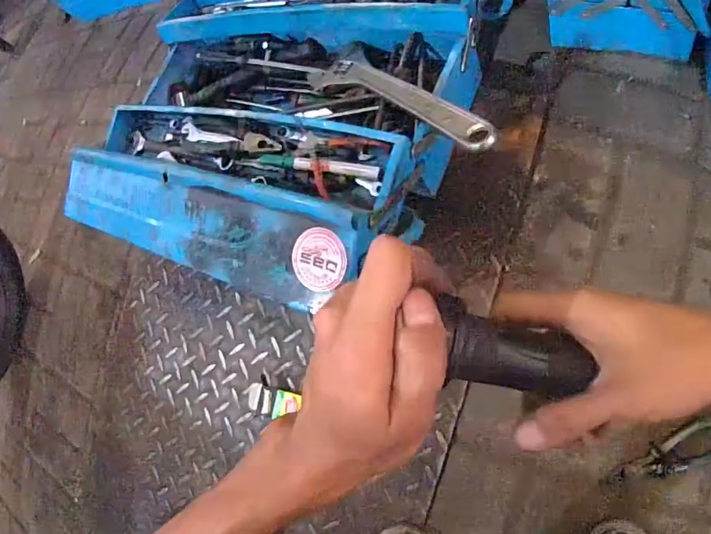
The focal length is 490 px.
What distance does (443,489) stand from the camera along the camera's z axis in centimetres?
52.3

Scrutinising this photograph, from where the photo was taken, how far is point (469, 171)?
24.01 inches

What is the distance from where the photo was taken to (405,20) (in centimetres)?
54.9

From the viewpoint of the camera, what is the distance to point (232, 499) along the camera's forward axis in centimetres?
24.5

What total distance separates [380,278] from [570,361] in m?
0.108

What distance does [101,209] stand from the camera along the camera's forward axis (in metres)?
0.623

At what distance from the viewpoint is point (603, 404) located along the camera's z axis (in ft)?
0.684

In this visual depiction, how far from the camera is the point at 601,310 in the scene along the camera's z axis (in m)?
0.224

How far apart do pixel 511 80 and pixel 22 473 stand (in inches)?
48.68

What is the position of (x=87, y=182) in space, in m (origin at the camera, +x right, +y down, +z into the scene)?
(-0.404, -0.136, 0.640)

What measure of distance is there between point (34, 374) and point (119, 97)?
2.169 feet

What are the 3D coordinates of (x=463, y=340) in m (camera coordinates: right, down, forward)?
(0.048, 0.033, 0.213)

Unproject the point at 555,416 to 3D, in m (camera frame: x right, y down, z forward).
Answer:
(0.099, 0.074, 0.219)

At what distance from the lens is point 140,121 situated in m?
0.712

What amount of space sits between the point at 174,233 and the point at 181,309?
0.742ft

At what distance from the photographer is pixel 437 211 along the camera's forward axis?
2.014 ft
